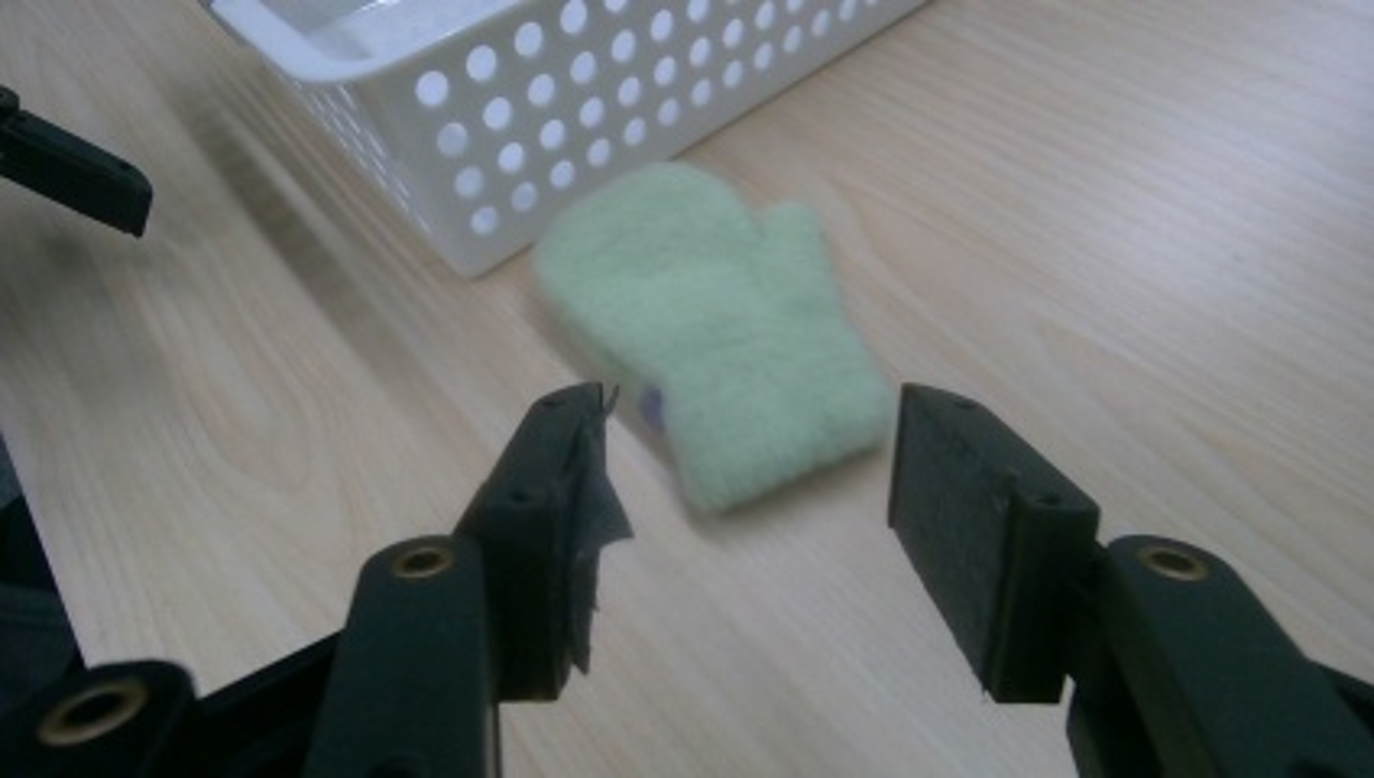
**Teleop here, how wide is the pale green mitten so I can set the jaws?**
I'd estimate 7.3 cm.

**distance the pale green mitten near x=688, y=283 and the white perforated plastic basket near x=494, y=102**
Close to 7.4 cm.

**depth of the pale green mitten**
Roughly 20.8 cm from the viewpoint.

**Give the depth of the white perforated plastic basket relative to the camera.**
About 19.5 cm.

